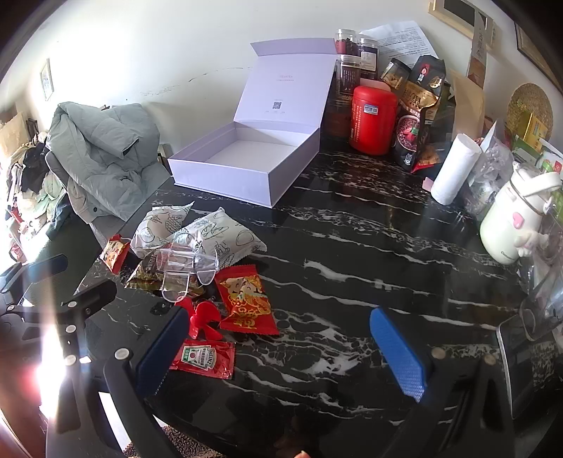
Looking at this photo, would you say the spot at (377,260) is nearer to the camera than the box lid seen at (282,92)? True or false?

True

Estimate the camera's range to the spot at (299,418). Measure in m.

0.140 m

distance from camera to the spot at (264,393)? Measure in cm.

15.8 cm

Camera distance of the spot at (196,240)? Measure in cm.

21.6 cm

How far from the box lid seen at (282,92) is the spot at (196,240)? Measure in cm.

42.1 cm

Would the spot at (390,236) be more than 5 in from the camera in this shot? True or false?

True

